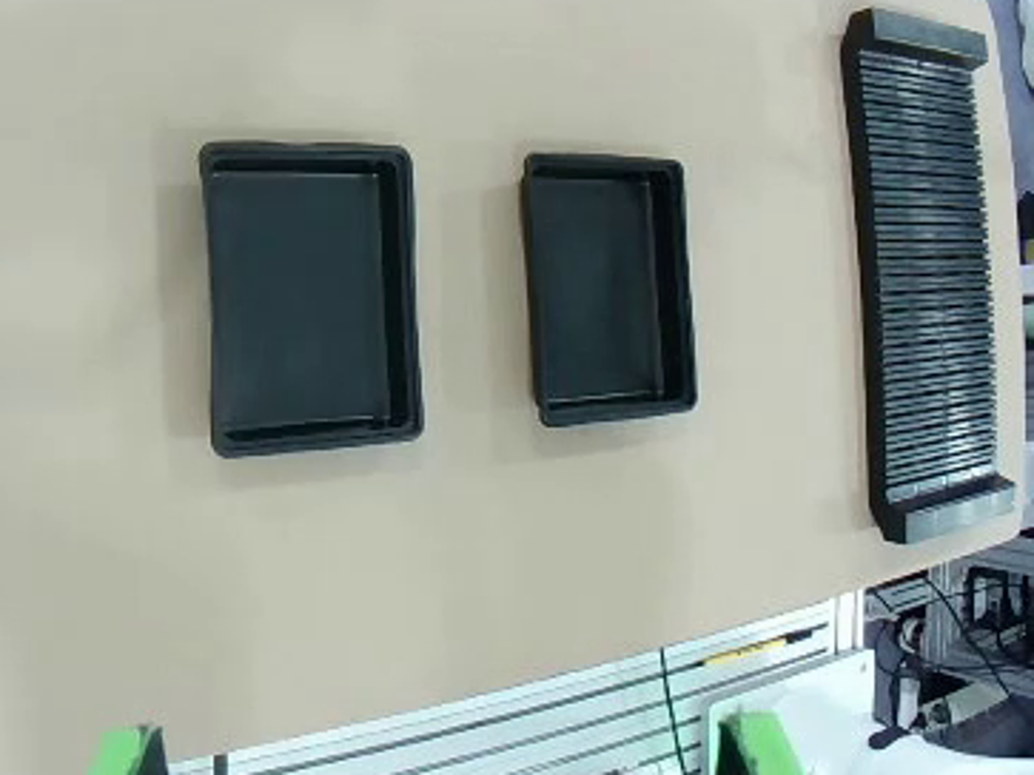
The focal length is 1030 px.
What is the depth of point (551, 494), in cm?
74.2
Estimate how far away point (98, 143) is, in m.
0.59
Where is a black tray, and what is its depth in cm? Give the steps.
Location: (311, 226)
Edges: (305, 145), (317, 444)
Size in the image = sqrt((317 - 305)^2 + (444 - 145)^2) = 299 px
Actual size ≈ 18.8 cm
Distance = focal length * actual size / size in the image = 1030 * 18.8 / 299 = 64.8 cm
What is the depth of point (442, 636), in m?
0.71
